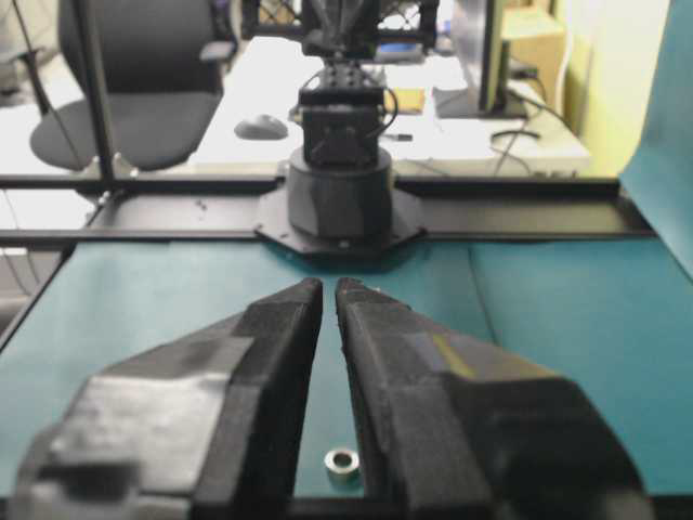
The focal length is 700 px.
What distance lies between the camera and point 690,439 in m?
0.493

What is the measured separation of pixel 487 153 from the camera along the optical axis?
1034mm

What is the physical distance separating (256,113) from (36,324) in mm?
677

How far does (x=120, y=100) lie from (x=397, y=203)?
138.5 centimetres

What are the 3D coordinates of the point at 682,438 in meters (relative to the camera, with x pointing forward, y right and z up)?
(0.494, 0.240, -0.118)

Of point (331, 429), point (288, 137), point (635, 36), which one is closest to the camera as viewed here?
point (331, 429)

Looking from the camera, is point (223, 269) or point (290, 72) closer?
point (223, 269)

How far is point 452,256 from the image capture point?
0.714 meters

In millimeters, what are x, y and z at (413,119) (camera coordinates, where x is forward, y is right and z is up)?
(1154, 117, 246)

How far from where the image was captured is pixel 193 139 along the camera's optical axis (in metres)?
1.679

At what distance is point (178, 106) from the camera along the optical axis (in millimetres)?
1882

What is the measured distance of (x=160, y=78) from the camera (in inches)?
75.59

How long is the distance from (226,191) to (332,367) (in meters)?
0.359

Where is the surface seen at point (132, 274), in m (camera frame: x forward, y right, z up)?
(0.694, -0.206, -0.005)

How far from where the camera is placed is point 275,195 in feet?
2.615

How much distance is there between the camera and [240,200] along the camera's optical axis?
83.8 centimetres

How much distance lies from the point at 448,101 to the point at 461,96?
1.50 inches

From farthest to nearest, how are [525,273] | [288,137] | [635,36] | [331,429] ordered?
[635,36]
[288,137]
[525,273]
[331,429]

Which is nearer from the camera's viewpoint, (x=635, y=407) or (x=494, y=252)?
(x=635, y=407)

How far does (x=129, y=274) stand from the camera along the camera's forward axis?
2.275 feet

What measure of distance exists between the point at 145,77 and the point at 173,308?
144.1cm

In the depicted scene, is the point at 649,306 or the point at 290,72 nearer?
the point at 649,306

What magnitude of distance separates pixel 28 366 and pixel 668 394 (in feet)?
1.656
